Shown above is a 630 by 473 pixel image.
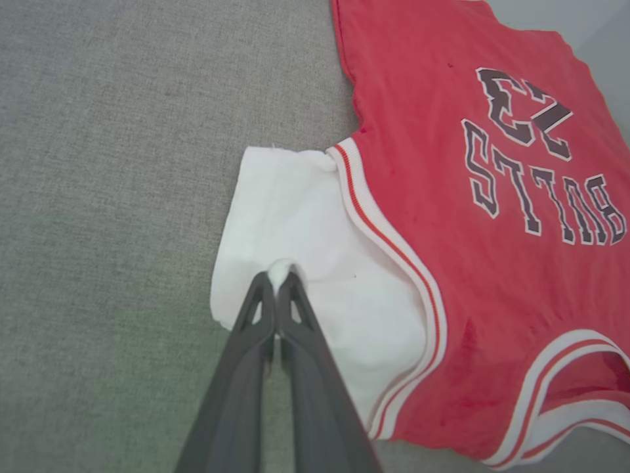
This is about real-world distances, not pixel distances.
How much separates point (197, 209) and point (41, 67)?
96 mm

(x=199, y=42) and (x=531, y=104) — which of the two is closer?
(x=199, y=42)

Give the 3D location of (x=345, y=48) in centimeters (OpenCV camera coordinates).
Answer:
(1.9, -11.8, 19.9)

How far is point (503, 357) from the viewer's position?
0.509 feet

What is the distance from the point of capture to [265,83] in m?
0.171

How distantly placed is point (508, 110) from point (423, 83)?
7.8 cm

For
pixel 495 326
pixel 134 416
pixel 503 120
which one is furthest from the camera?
pixel 503 120

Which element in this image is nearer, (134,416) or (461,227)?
(134,416)

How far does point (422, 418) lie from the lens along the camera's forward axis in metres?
0.138

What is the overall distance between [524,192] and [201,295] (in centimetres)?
19.8

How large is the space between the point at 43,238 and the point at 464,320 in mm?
180

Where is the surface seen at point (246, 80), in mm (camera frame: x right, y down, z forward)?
(-37, -85, 168)

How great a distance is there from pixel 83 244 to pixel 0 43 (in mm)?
104

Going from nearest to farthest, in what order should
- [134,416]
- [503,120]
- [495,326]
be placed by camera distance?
[134,416] → [495,326] → [503,120]

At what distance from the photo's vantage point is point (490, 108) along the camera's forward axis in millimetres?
233

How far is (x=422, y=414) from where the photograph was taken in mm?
138

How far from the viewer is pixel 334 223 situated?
0.147 m

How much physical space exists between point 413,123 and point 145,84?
147 mm

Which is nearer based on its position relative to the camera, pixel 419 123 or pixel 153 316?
pixel 153 316

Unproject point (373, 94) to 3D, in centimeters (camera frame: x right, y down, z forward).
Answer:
(3.4, -8.2, 18.8)

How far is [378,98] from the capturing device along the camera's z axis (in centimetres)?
18.8

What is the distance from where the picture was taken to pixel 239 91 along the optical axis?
0.165 metres

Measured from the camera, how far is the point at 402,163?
0.569 ft
